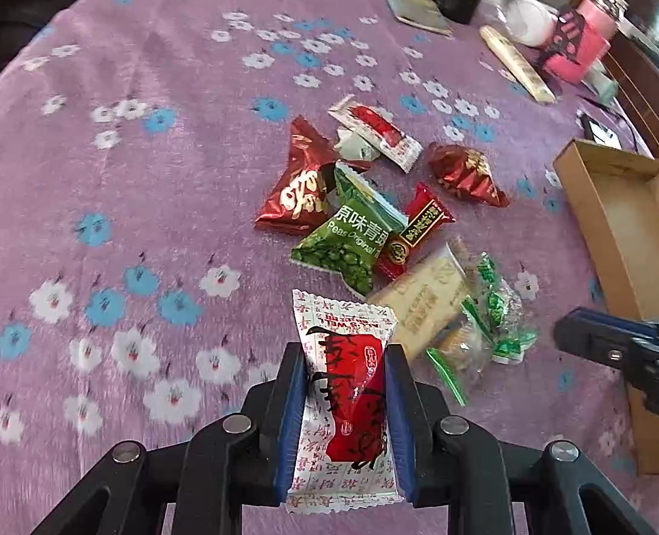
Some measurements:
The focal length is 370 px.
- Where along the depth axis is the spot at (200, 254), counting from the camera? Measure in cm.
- 19.3 cm.
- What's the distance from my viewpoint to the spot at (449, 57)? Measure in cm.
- 36.4 cm.
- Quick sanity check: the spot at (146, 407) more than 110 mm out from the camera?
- Yes.
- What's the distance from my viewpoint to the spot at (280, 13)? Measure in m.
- 0.330 m.
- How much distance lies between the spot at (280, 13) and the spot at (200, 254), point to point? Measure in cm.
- 30.2 cm.
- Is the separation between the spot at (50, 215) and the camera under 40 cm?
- Yes.
